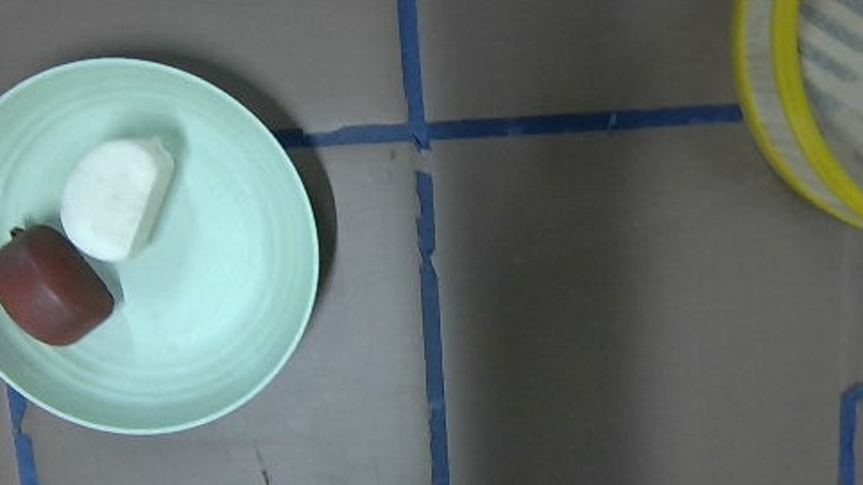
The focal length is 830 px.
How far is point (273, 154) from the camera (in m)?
0.440
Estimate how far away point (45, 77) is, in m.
0.422
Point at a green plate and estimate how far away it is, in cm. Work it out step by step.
Location: (215, 297)
Endpoints: (27, 397), (226, 97)
Span in the image = √((226 - 27)² + (397 - 97)²) = 360 px
Actual span ≈ 19.8 cm
Depth = focal length × actual span / span in the image = 830 × 19.8 / 360 = 45.6 cm
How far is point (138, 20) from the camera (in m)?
0.445
